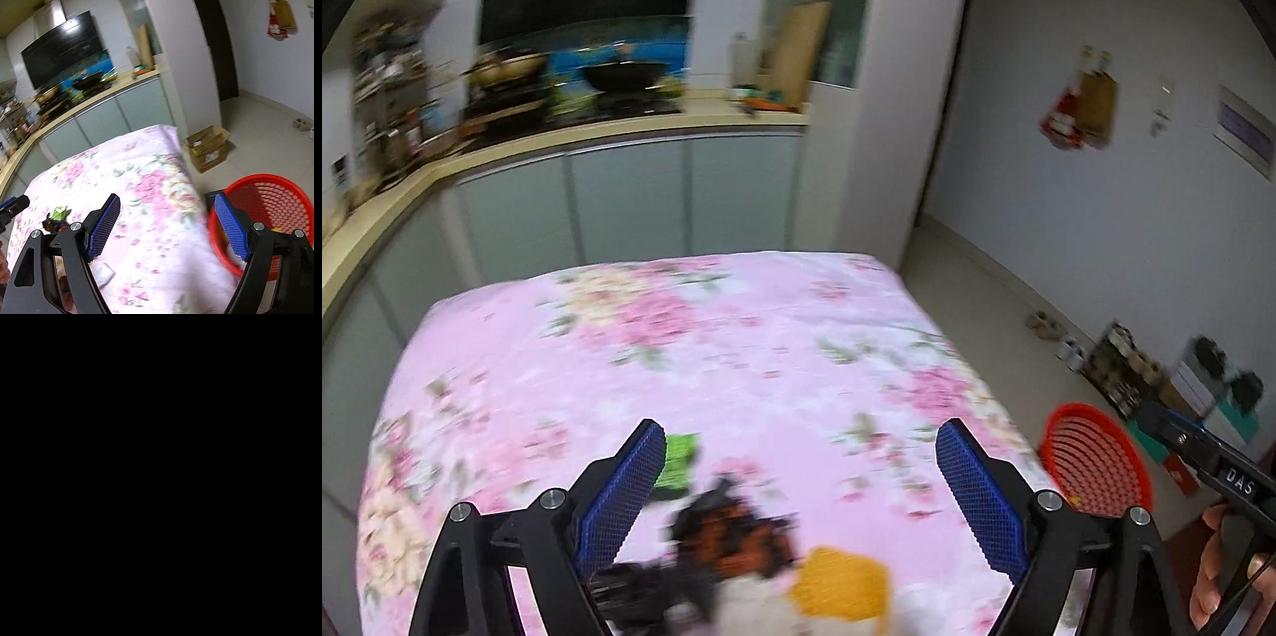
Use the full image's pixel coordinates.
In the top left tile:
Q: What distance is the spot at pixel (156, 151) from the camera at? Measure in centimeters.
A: About 40.5cm.
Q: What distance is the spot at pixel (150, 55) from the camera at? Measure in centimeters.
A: About 100.8cm.
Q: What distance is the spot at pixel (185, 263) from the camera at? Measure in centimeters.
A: About 17.9cm.
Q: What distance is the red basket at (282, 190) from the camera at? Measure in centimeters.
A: About 23.3cm.
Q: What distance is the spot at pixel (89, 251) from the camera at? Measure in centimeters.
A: About 6.2cm.
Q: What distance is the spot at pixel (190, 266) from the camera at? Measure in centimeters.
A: About 17.3cm.
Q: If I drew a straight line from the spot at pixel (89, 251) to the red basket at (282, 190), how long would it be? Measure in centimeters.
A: My estimate is 33.6cm.
